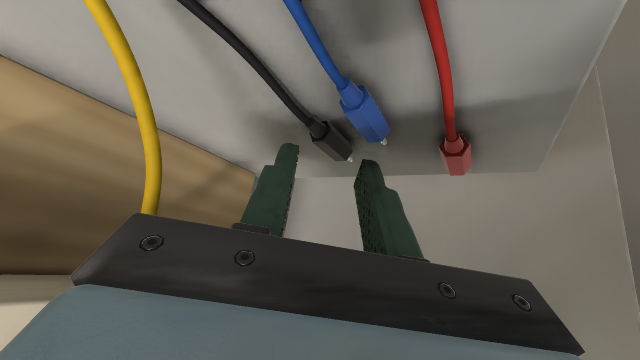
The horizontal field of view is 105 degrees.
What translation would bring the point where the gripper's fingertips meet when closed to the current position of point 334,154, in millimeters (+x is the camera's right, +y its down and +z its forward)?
(4, -7, 0)

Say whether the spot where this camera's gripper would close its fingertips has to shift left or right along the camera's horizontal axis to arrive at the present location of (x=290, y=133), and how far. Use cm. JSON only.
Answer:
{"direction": "left", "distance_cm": 2.4}

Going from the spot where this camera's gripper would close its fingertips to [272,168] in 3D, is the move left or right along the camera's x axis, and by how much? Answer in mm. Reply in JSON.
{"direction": "left", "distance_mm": 27}

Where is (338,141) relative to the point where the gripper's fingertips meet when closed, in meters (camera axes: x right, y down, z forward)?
(0.006, -0.014, -0.007)

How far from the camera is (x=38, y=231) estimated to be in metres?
0.138

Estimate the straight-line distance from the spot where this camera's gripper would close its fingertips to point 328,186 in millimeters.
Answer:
165

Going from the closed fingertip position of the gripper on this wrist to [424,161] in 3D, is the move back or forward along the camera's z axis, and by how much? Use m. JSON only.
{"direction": "forward", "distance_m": 0.020}

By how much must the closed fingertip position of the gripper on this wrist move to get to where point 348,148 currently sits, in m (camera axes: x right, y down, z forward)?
(0.013, -0.011, 0.002)

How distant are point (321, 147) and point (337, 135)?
0.038 feet

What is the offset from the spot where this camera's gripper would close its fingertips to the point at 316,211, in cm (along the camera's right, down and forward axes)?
(-0.9, 4.8, 16.1)

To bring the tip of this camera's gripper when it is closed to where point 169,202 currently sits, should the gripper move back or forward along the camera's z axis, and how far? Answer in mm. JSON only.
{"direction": "forward", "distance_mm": 44}

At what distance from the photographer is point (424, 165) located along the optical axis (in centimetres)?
17.9

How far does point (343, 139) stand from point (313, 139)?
2.1 cm

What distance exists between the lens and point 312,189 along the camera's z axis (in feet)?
1.076

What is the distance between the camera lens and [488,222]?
217 mm

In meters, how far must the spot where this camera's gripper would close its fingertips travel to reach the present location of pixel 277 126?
0.041

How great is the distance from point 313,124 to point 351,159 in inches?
1.95

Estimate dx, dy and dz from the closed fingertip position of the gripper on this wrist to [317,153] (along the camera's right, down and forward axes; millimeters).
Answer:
(-7, -12, 38)

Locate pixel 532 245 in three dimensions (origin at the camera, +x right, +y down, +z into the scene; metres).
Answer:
(0.167, 0.052, 0.197)

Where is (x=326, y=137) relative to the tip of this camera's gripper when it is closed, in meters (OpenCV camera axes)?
(-0.001, -0.015, -0.016)
